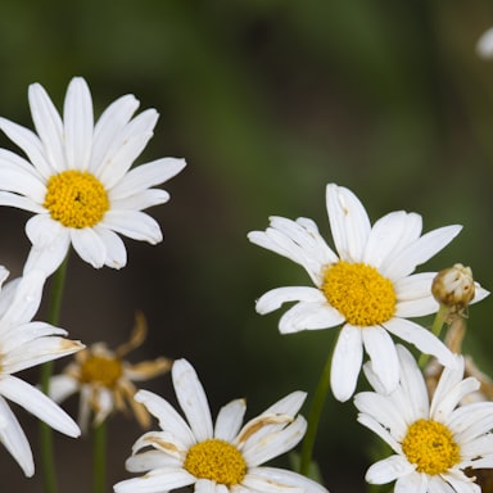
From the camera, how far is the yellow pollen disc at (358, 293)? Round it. Somewhere near 0.34 m.
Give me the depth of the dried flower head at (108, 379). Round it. I'd say 0.37 m.
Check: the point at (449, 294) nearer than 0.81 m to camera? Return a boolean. True
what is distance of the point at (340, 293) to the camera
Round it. The camera is 0.33 m from the point at (340, 293).
